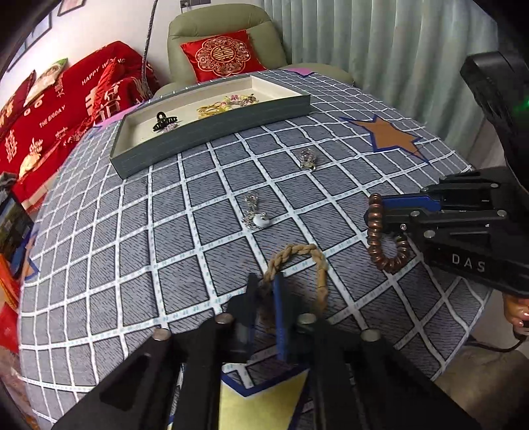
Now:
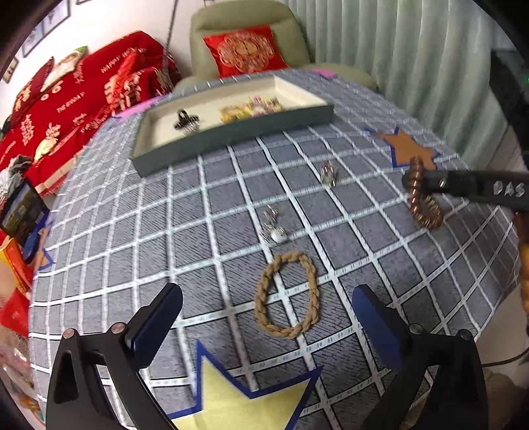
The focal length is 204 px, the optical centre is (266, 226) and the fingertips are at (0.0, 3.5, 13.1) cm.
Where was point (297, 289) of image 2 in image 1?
[284, 273]
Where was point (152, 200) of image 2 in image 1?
[133, 199]
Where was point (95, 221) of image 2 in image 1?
[77, 225]
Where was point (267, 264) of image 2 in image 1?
[251, 250]
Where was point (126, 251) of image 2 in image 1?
[107, 251]
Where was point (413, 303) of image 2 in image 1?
[410, 279]
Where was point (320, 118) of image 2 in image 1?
[297, 111]
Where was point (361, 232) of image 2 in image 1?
[346, 212]
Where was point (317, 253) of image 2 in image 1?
[303, 235]
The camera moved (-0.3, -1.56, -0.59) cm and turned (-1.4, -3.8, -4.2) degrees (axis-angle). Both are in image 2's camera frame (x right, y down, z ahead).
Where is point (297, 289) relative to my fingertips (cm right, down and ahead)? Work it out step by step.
Same point in image 1: (284, 273)
Lens distortion: too large to triangulate
Depth ≈ 13.9 cm
Right of the camera ≈ 2.2 cm
Down from the camera ≈ 4.5 cm
From the fingertips = (right, down, depth) - fingertips = (2.2, 4.5, 13.9) - (0.0, 3.5, 13.1) = (2.2, 1.0, 0.8) cm
Between the fingers? maybe
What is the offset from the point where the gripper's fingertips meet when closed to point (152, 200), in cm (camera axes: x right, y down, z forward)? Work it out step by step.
Same point in image 1: (133, 199)
Lens distortion: too large to triangulate
Depth ≈ 19.8 cm
Right of the camera ≈ -12.6 cm
Down from the camera ≈ -2.8 cm
From the fingertips = (right, down, depth) - fingertips = (-12.6, -2.8, 19.8) - (0.0, 3.5, 13.1) = (-12.6, -6.3, 6.7) cm
Between the fingers? no
